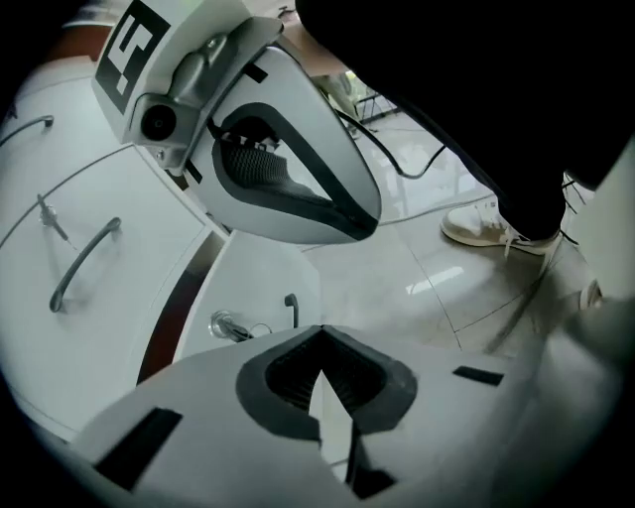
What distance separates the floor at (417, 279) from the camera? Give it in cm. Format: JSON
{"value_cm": 26.8}
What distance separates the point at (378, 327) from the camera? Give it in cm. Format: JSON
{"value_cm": 23.3}
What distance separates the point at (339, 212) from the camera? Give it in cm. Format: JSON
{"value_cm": 7.5}
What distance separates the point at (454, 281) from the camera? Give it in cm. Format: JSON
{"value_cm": 23.2}
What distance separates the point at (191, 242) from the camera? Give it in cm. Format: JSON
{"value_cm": 17.6}
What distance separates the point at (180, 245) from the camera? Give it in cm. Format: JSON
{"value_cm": 15.8}
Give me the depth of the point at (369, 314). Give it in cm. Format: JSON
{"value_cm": 25.7}
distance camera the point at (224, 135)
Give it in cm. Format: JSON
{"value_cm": 7.2}
